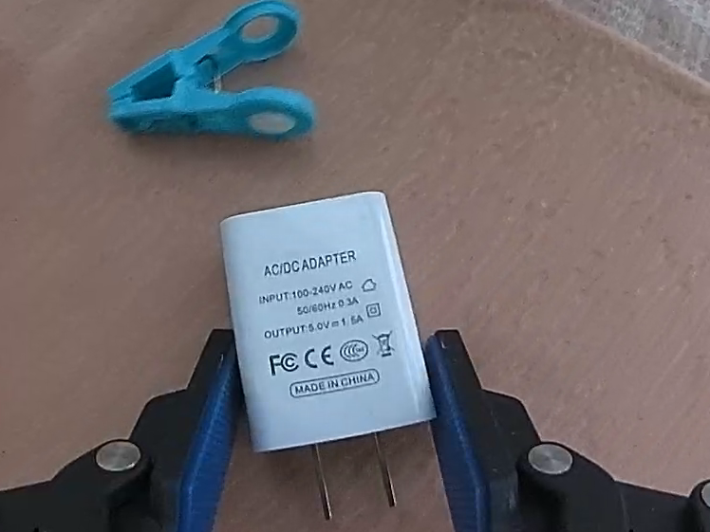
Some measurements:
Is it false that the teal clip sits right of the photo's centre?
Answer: Yes
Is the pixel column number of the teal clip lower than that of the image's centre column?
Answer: Yes
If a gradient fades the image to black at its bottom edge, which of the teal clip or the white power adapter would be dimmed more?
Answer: The white power adapter
